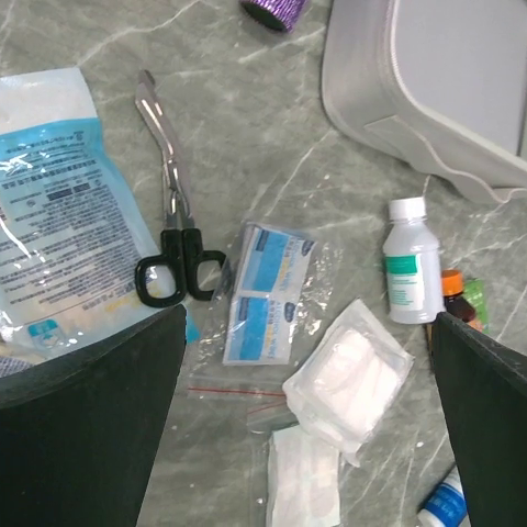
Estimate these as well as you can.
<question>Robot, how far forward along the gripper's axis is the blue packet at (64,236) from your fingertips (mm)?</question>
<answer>About 77 millimetres along the axis.</answer>
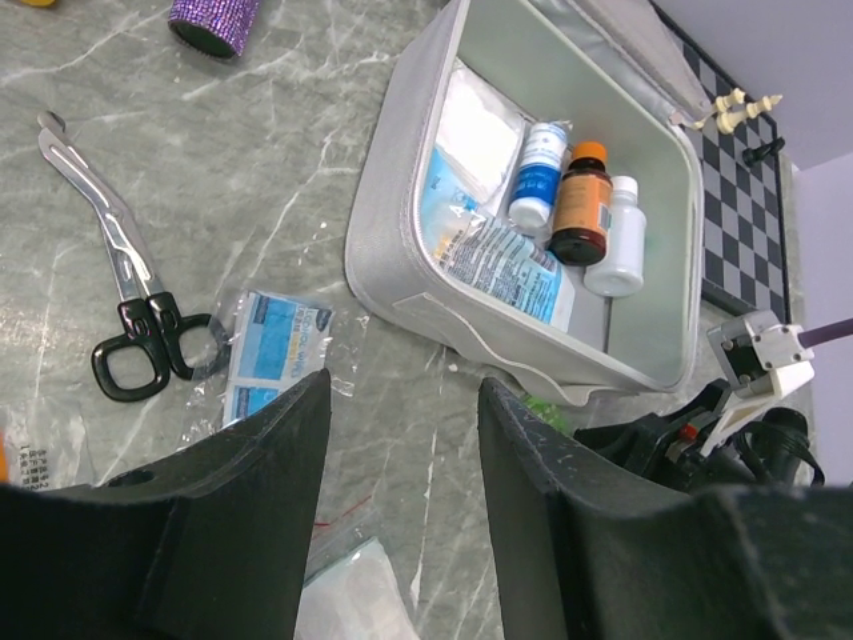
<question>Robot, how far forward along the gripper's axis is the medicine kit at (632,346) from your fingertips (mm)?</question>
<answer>About 173 millimetres along the axis.</answer>
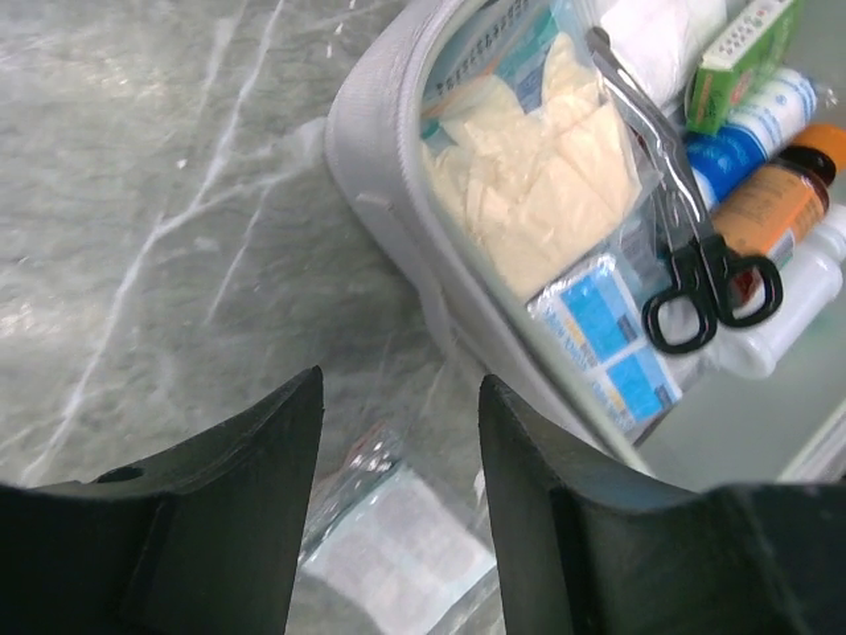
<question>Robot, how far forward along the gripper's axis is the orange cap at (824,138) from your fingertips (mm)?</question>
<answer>About 147 millimetres along the axis.</answer>
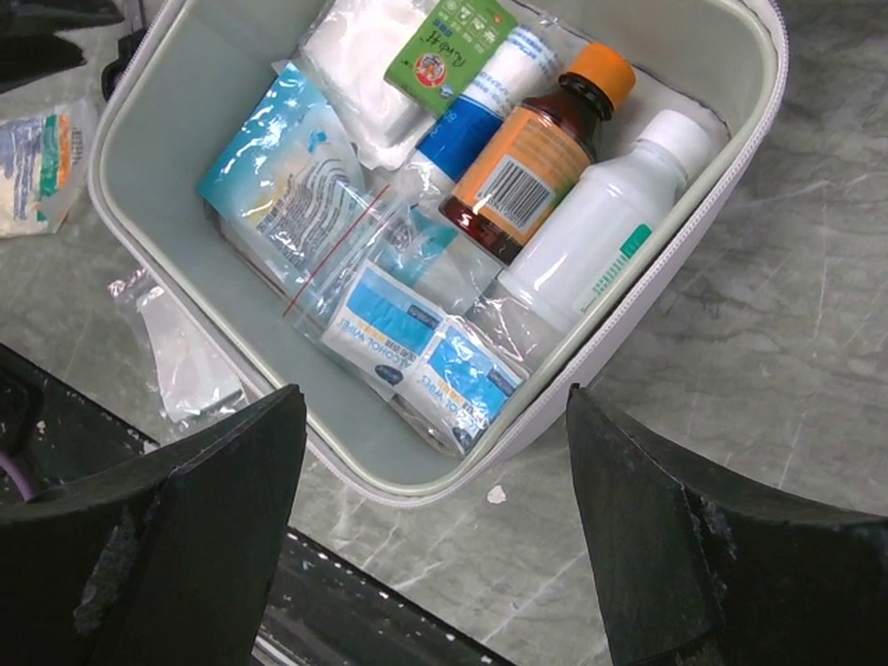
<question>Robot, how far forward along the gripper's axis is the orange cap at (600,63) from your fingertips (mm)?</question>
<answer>About 155 millimetres along the axis.</answer>
